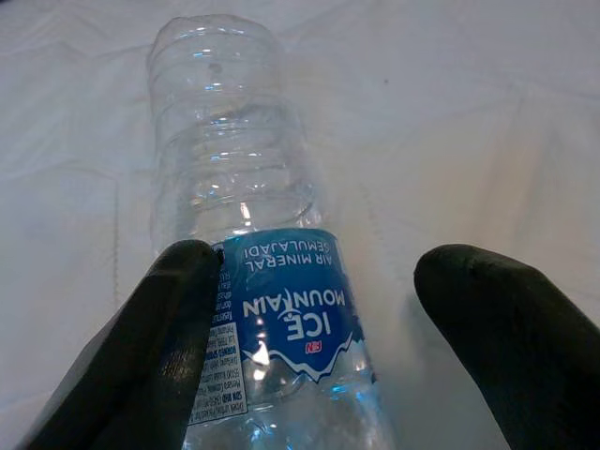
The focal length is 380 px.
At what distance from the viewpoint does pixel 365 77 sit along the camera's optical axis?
0.649 ft

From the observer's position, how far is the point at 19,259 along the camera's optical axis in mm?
157

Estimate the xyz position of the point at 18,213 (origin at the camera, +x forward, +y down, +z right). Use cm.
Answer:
(17.1, -0.4, -12.6)

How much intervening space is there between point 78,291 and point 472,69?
0.207 metres

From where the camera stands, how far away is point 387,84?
0.634ft

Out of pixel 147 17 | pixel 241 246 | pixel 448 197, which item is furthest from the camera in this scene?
pixel 147 17

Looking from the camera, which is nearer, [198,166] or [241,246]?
[241,246]

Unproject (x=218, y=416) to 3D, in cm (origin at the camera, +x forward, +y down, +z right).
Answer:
(8.8, 4.5, -1.9)

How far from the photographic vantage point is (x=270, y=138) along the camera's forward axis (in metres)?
0.150

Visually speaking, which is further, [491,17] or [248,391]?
[491,17]

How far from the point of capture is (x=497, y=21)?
0.214 metres

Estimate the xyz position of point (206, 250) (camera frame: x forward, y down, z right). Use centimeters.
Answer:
(9.0, 0.7, -2.2)

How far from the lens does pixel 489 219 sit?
0.476ft

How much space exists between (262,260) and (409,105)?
124mm

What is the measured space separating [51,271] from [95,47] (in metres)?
0.157

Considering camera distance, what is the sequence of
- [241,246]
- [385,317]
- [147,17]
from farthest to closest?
[147,17], [385,317], [241,246]

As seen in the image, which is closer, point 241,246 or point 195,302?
point 195,302

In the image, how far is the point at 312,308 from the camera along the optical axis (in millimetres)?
99

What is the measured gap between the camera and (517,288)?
2.69 inches

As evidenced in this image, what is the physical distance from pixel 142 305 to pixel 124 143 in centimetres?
13.9

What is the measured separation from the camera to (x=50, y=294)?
0.147 m

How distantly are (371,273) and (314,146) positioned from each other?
0.063 meters

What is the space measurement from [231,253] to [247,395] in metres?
0.035
